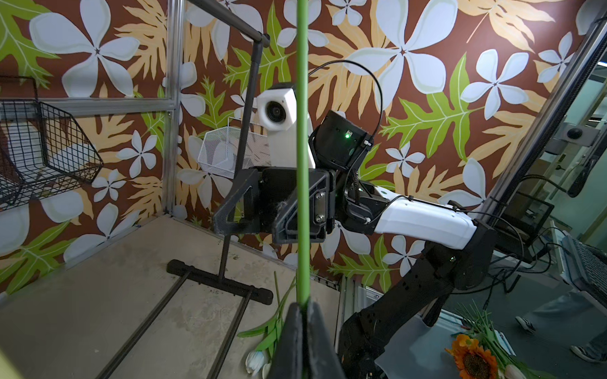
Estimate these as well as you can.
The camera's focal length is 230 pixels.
<question>How far into the scene is the spot at pixel <50, 218>, counting from the camera in inches?</question>
<answer>22.0 in from the camera.</answer>
<question>Is it the spot at pixel <69, 2> or the spot at pixel <247, 215> that's closer to the camera?</question>
<answer>the spot at pixel <247, 215></answer>
<question>I need to know which of the spot at pixel <269, 338> and the spot at pixel <400, 258> is farther from the camera.</question>
<answer>The spot at pixel <400, 258> is farther.</answer>
<question>The spot at pixel <263, 186> and the spot at pixel <400, 203>: which of them is farther from the lens?</question>
<answer>The spot at pixel <400, 203> is further.</answer>
<question>Say how far the spot at pixel <400, 203> is from the spot at pixel <263, 186>. I need it in inches.</question>
<answer>About 8.7 in, straight-line.</answer>
